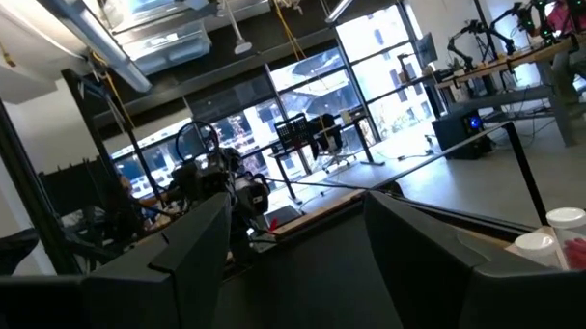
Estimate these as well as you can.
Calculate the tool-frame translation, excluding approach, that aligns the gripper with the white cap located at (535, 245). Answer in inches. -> 7.8 to the right and 3.9 down
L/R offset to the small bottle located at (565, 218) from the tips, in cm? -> 23.9 to the right
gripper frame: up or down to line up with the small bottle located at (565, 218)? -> down
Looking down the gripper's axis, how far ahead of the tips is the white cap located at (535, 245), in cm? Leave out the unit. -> 11.3
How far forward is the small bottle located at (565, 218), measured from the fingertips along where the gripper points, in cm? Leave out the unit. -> 13.8
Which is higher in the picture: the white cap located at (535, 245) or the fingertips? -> the fingertips
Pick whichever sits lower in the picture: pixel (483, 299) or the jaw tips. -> pixel (483, 299)
